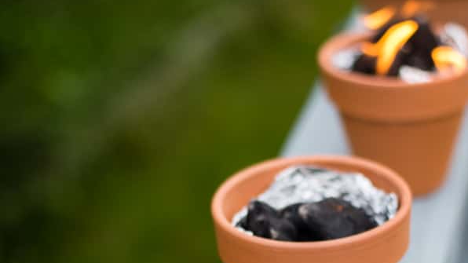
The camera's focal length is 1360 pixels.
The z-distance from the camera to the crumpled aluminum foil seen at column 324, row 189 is 0.68 m.
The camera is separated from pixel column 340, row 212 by 0.65 m.
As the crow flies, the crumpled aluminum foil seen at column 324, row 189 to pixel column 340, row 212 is 0.03 m.
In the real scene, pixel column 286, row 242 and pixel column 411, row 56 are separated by 0.20 m, point to point.
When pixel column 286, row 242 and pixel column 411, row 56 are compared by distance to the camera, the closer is pixel column 286, row 242.
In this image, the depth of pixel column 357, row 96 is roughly 0.78 m.
